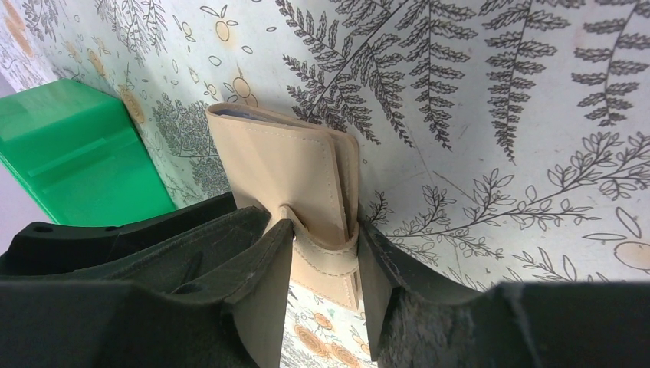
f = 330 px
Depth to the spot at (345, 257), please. 0.150 m
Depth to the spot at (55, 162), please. 0.218 m
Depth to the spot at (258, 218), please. 0.165 m
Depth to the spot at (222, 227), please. 0.156 m
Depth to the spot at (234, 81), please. 0.150 m
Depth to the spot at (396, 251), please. 0.104 m
